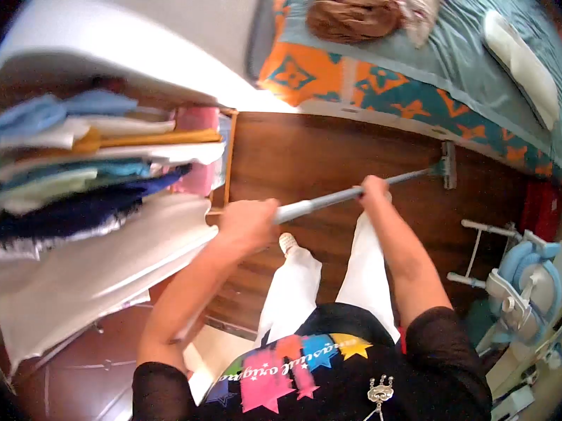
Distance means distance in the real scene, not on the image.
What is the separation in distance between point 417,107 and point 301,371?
0.834 metres

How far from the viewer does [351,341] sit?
228mm

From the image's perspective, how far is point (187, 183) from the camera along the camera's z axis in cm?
111.0

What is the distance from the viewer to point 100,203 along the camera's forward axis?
1.368ft

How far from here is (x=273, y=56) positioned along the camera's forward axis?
0.587m

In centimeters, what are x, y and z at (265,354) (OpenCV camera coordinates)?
(-2.4, 19.9, 25.0)

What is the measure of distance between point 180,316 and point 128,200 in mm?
463

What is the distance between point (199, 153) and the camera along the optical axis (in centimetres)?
87.9

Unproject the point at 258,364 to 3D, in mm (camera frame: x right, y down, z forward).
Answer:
(-30, 198, 225)

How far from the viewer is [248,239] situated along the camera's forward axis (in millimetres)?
313

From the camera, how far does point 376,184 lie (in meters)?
0.474

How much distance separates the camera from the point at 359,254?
29.87 inches

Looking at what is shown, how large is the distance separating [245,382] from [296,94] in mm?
815

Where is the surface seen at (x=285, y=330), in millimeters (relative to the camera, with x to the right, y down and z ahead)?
(12, 385, 616)

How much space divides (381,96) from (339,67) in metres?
0.191

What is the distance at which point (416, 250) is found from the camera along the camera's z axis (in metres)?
0.306
